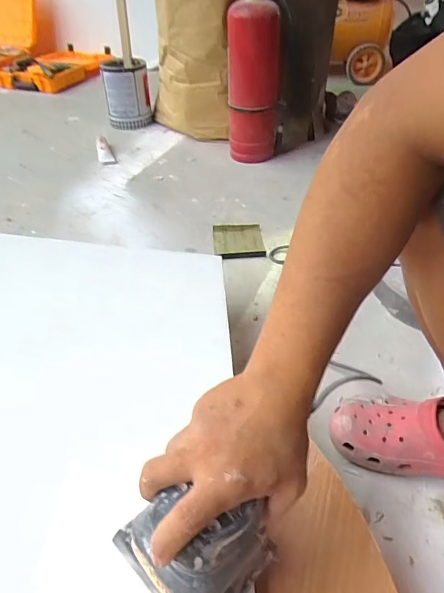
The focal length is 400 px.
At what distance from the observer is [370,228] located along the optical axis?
0.881ft

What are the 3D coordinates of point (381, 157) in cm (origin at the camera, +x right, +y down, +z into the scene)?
(10.2, -8.8, 25.7)

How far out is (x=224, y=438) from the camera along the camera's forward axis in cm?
28.0

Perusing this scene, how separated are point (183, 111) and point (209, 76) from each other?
13.6cm

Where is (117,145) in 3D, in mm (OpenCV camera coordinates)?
(-377, -545, 1461)

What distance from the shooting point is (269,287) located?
82.6 centimetres

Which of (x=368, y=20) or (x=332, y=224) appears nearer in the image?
(x=332, y=224)

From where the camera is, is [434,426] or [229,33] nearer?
[434,426]

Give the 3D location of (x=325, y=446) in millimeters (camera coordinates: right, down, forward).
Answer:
(145, 210, 565)

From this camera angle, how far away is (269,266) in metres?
0.880

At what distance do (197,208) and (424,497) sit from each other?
0.819 meters

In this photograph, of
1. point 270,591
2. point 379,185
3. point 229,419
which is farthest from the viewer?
point 270,591

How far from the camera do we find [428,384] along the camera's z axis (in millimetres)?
649

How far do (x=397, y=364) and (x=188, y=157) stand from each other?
940 millimetres

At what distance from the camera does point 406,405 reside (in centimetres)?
56.8

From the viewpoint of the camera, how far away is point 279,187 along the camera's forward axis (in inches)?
44.73

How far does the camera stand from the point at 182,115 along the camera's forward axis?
4.500 ft

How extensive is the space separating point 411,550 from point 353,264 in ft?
1.313

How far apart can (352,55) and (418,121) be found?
1.869 meters

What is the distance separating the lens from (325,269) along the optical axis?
279 millimetres

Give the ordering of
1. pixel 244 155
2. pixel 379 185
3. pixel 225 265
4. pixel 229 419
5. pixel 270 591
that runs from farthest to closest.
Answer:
pixel 244 155 > pixel 225 265 > pixel 270 591 > pixel 229 419 > pixel 379 185

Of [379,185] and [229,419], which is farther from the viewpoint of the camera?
[229,419]

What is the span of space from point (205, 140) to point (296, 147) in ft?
1.060
